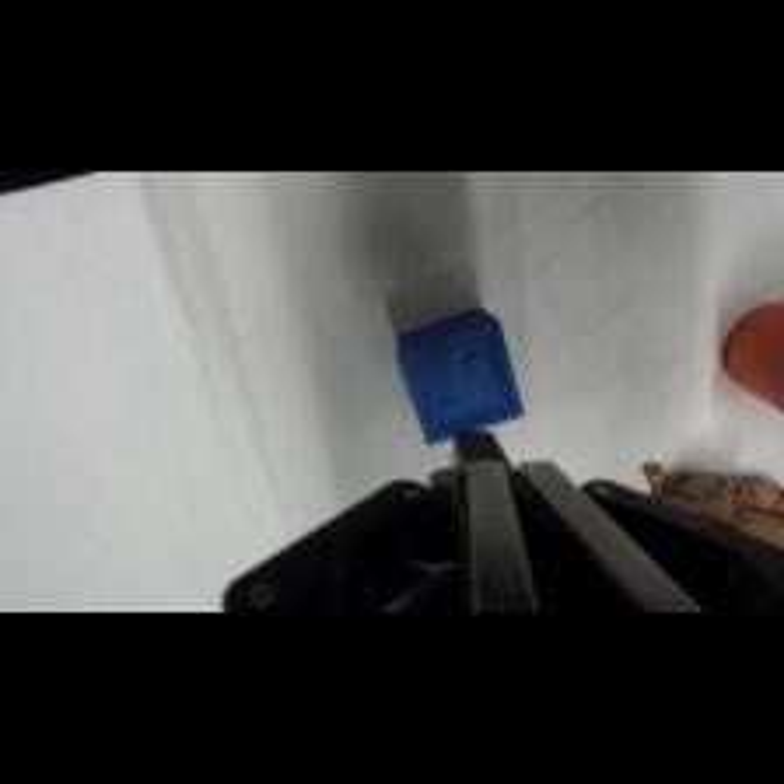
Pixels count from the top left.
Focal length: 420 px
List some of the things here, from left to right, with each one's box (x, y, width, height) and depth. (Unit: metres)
- blue cube: [399, 308, 126, 136]; 0.223 m
- brown patterned object: [644, 462, 140, 88]; 0.248 m
- orange cup: [724, 304, 60, 109]; 0.251 m

